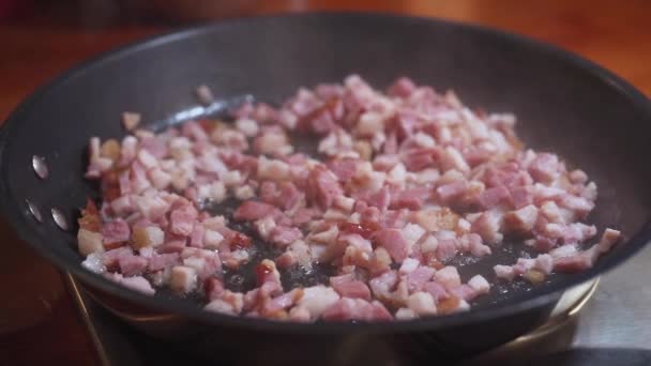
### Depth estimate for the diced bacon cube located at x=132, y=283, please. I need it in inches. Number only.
15.9

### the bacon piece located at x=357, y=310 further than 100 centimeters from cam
No

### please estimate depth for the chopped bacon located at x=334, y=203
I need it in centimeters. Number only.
45.0

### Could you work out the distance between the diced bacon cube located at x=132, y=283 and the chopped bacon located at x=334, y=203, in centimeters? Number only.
9.2

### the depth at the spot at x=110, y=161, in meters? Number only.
0.480

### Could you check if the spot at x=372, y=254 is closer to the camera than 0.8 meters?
Yes

